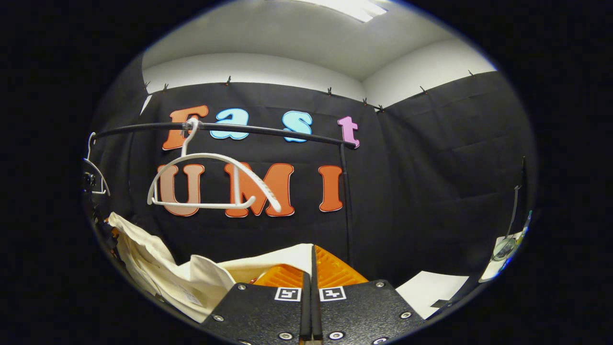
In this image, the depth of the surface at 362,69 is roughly 1792 mm.
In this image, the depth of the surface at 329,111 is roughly 1060 mm.
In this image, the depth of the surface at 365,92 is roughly 2126 mm.
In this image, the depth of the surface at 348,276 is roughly 82 mm.
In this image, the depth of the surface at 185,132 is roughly 636 mm.
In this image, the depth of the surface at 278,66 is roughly 1574 mm.
